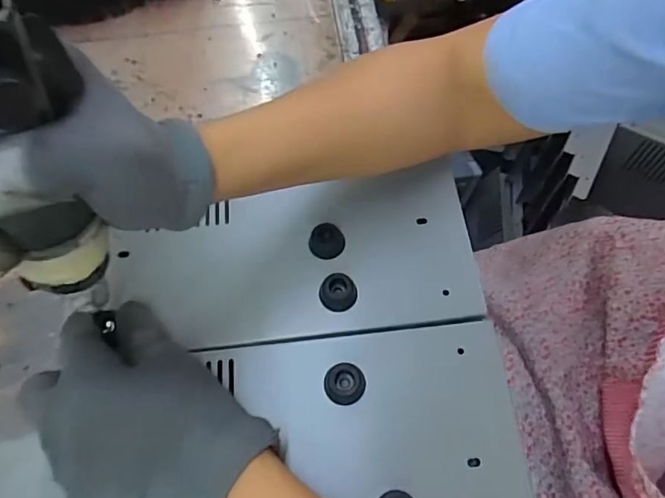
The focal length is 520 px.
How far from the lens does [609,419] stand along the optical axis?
0.407 meters

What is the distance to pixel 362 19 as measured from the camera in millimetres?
480

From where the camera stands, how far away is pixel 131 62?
1.507 feet

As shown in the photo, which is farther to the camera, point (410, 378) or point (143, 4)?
point (143, 4)

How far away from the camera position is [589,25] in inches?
9.42

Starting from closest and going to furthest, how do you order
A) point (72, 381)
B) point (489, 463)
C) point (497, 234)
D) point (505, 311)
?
1. point (72, 381)
2. point (489, 463)
3. point (505, 311)
4. point (497, 234)

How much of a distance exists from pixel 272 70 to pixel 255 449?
32.0cm

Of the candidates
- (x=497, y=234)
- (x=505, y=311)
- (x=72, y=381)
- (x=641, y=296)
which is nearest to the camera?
(x=72, y=381)

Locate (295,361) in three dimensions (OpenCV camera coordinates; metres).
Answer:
(-0.022, 0.069, 0.330)

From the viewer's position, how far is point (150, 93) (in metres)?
0.440

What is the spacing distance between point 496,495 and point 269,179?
217 millimetres

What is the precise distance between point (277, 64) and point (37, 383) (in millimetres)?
310

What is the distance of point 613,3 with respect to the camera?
229mm

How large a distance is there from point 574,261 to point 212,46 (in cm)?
37.5

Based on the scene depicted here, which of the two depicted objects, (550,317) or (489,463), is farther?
(550,317)

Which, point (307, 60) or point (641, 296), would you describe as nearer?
point (641, 296)

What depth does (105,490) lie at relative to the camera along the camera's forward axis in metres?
0.258

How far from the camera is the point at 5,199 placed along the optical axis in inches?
6.79

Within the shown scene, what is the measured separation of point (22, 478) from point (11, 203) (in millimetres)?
218

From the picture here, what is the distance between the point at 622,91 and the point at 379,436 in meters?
0.231

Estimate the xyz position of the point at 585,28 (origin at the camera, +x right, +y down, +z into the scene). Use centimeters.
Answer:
(12.2, -10.7, 24.1)

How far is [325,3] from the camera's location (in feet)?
1.611

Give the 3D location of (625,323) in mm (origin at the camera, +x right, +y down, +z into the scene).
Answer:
(234, 58, 409)
